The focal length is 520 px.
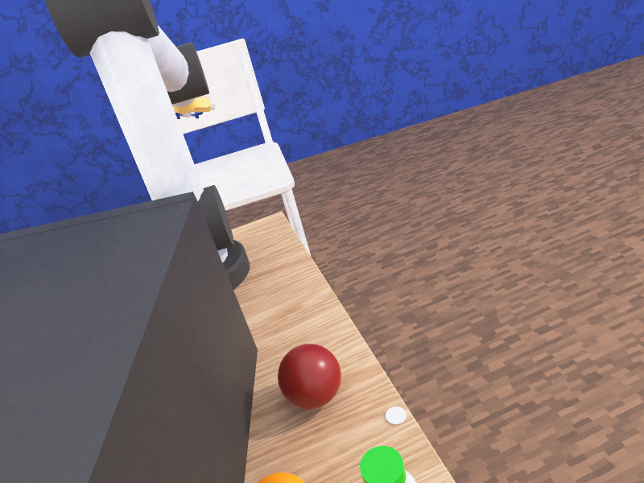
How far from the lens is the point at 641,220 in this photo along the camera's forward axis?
6.065ft

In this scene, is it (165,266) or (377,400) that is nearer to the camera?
(165,266)

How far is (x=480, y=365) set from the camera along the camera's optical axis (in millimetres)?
1478

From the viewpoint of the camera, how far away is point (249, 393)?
56.9 centimetres

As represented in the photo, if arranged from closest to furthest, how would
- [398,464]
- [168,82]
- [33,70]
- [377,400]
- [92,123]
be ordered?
[398,464]
[377,400]
[168,82]
[33,70]
[92,123]

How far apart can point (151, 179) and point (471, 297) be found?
4.228 feet

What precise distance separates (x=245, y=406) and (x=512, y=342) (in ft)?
3.85

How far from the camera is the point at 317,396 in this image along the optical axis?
51.3 centimetres

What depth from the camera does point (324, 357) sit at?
0.53 m

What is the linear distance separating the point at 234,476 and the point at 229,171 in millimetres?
1488

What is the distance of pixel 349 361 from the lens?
0.59 meters

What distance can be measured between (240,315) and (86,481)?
337mm

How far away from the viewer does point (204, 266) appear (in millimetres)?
506

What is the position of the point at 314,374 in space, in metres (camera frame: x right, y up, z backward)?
(-0.008, -0.132, -0.511)

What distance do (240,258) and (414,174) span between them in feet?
6.16

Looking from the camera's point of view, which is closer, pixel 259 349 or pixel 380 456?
pixel 380 456

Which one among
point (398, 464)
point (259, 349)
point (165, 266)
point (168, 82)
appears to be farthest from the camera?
point (168, 82)

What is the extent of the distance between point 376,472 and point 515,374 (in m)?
1.20

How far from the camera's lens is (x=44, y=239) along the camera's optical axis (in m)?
0.52

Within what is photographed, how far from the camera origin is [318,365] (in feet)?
1.69

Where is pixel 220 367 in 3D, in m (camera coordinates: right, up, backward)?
(-0.097, -0.121, -0.495)

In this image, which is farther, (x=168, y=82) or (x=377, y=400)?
(x=168, y=82)

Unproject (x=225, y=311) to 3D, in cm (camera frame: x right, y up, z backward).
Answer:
(-10.1, -7.4, -54.6)
